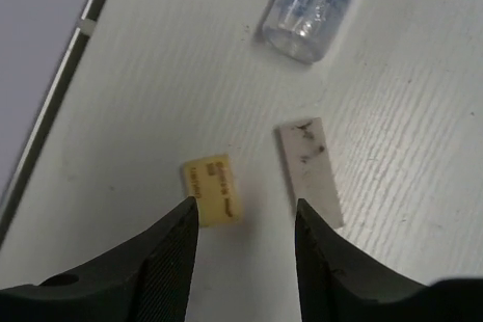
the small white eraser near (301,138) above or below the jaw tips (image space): above
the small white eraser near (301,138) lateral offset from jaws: 2.5 cm right
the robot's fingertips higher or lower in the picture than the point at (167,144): lower
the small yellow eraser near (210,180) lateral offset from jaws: 1.8 cm left
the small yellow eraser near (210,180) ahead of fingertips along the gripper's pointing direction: 3.4 cm
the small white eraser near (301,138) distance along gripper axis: 5.1 cm
